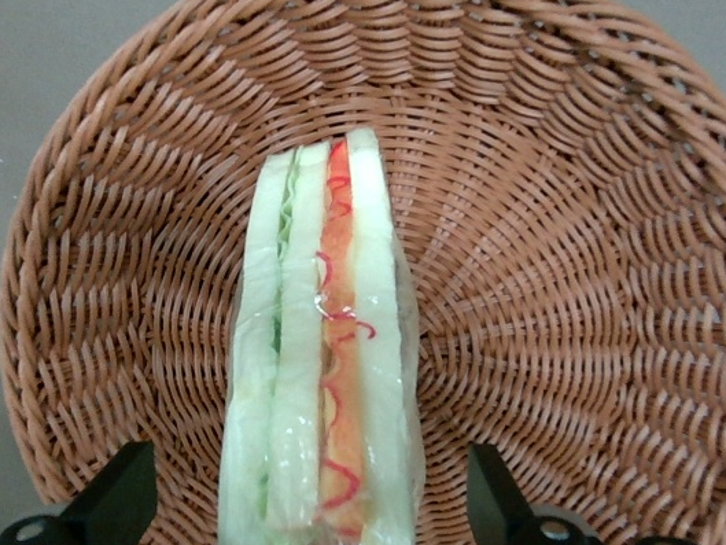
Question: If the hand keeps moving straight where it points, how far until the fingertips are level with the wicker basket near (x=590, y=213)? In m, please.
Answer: 0.070 m

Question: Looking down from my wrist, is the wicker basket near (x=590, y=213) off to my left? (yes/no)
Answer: No

